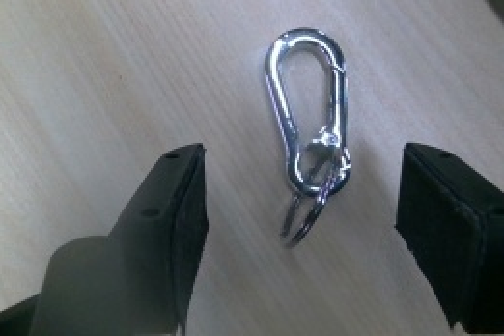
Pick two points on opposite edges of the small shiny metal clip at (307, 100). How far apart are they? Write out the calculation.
Physical span ≈ 5.5 cm
Endpoints: (301, 29), (319, 213)
Apparent span = √((319 − 301)² + (213 − 29)²) = 185 px
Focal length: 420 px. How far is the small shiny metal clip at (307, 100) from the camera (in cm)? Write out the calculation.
Distance = focal length × physical span ÷ apparent span = 420 × 5.5 ÷ 185 = 12.5 cm
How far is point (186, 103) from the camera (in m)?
0.126
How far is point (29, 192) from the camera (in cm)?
12.7
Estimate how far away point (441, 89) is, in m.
0.125
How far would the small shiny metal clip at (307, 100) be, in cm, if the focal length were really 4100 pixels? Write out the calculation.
Distance = focal length × physical span ÷ apparent span = 4100 × 5.5 ÷ 185 = 121.9 cm
